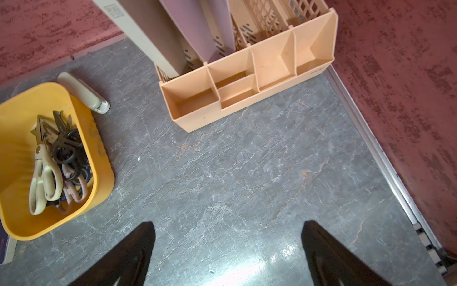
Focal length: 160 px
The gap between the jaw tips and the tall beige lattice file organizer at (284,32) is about 30.2 cm.
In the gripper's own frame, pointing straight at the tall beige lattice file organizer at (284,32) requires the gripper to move up.
